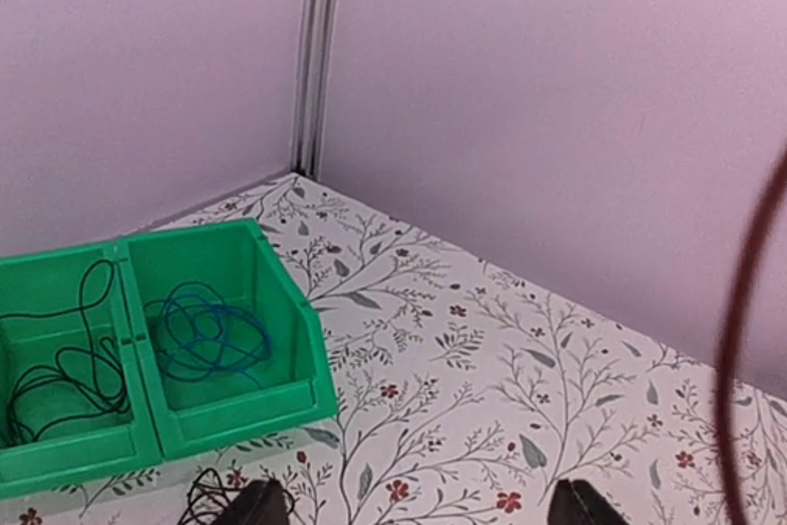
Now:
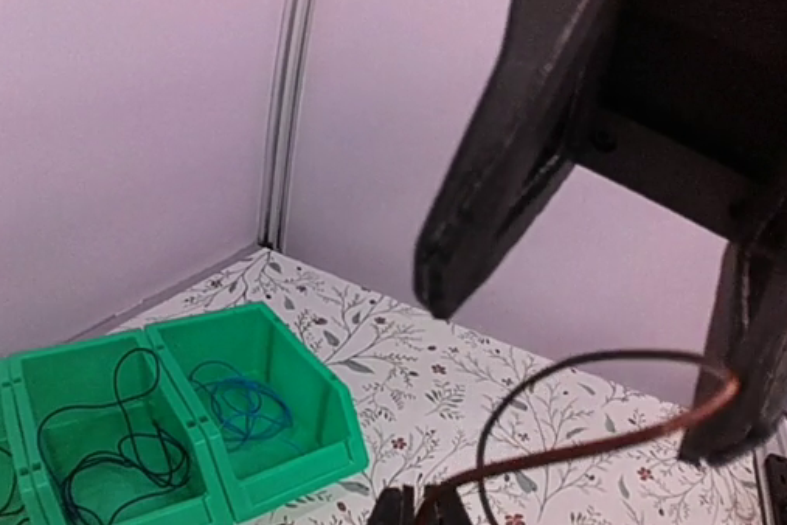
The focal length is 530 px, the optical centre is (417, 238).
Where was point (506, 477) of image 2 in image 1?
[511, 445]
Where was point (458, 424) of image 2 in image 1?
[466, 376]
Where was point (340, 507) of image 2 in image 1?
[300, 457]
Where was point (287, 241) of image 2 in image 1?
[323, 168]
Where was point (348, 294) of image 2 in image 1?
[373, 223]
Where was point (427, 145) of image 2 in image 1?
[466, 60]
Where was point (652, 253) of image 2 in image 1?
[720, 195]
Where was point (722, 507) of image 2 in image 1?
[772, 512]
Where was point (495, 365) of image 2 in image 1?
[527, 312]
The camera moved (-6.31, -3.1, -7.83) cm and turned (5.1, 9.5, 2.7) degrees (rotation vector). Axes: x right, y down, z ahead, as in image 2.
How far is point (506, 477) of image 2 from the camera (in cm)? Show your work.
Same point in image 1: (511, 445)
Lens distortion: too large to triangulate
Depth ≈ 43.9 cm
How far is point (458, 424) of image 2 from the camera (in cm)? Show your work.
Same point in image 1: (466, 376)
Lens distortion: too large to triangulate
Depth ≈ 49.4 cm
